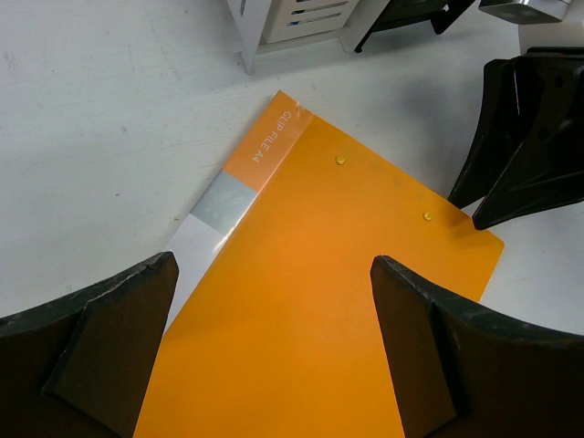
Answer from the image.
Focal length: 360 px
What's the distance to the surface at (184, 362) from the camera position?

Looks like 25.5 centimeters.

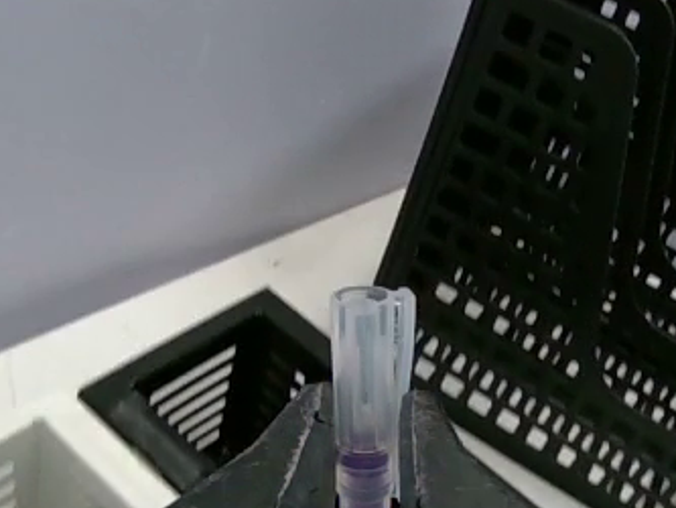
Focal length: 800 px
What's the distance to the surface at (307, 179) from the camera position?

Looks like 63.5 centimeters.

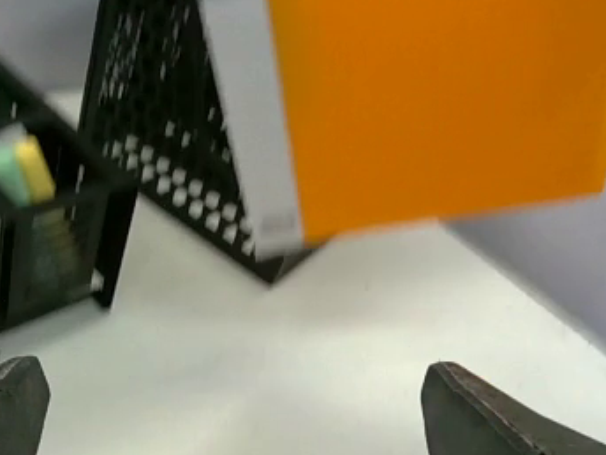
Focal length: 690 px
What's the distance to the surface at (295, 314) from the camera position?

Looks like 63.2 centimeters.

